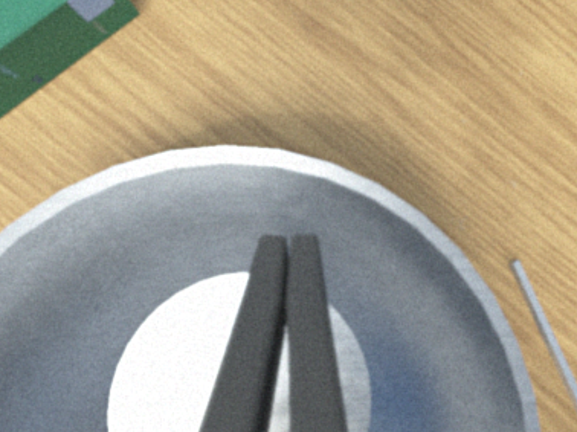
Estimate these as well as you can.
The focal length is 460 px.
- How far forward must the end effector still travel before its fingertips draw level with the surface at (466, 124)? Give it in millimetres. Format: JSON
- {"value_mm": 47}
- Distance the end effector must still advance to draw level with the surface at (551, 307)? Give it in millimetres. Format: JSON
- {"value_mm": 9}
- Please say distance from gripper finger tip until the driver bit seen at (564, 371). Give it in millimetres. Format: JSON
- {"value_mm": 87}
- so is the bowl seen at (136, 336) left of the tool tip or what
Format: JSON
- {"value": true}
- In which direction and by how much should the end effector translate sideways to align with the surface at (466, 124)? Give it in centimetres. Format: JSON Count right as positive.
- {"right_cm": 5.1}
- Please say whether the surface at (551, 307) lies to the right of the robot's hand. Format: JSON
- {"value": true}
